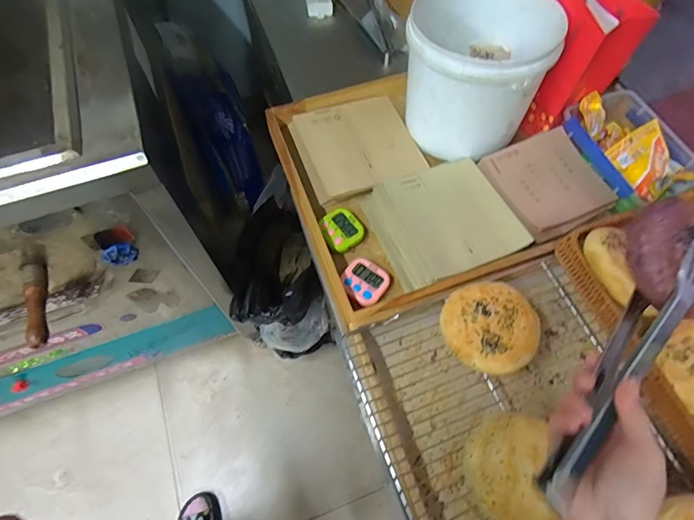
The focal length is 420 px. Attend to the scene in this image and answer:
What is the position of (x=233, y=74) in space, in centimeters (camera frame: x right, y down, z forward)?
(-38.8, -63.5, 143.6)

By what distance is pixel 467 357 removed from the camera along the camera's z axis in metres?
0.49

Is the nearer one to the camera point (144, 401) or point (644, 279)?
point (644, 279)

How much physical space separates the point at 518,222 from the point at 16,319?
95.2 centimetres

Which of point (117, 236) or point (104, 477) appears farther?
point (104, 477)

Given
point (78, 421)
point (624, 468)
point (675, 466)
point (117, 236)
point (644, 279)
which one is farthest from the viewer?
point (78, 421)

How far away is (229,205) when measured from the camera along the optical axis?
1.48 metres

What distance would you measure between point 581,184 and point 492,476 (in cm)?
45.0

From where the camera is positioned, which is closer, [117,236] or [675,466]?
[675,466]

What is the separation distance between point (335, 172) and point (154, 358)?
2.812 feet

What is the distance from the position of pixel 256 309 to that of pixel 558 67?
0.75 m

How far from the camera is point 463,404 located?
19.77 inches

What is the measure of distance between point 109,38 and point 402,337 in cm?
65.7

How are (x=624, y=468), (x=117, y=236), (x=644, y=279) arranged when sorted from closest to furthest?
(x=624, y=468), (x=644, y=279), (x=117, y=236)

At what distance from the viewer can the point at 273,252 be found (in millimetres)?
1186

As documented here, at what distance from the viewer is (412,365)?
0.53m

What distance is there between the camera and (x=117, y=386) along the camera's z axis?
4.323 ft

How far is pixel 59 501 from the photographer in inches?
47.21

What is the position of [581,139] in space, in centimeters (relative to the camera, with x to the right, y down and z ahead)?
(36.8, -18.8, 65.8)

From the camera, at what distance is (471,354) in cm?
48.4

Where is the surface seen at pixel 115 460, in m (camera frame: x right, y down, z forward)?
(-0.691, 0.597, 1.252)

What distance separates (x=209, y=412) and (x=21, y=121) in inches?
36.73

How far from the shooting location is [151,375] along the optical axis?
1.33 meters
